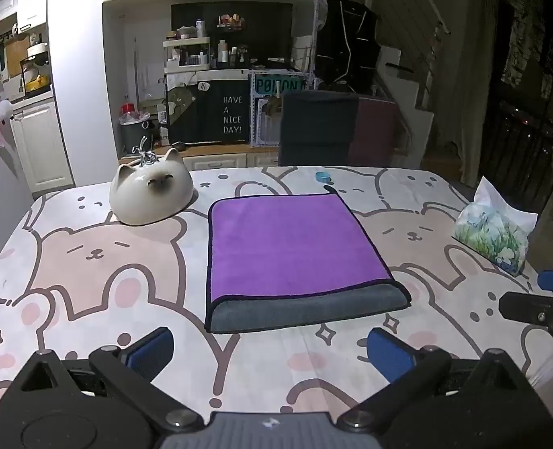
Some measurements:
* **the white ceramic cat-head bowl at [152, 196] depth (from camera):** 53.0 centimetres
* **camera-to-spot at pixel [226, 174] distance:** 73.5 centimetres
* **the cartoon-bear tablecloth at [82, 273] distance from viewpoint:** 43.1 centimetres
* **camera distance difference the spot at pixel [76, 180] vs the soft tissue pack at [492, 233]:** 153.2 centimetres
* **depth to the spot at pixel [442, 63]:** 235.3 centimetres
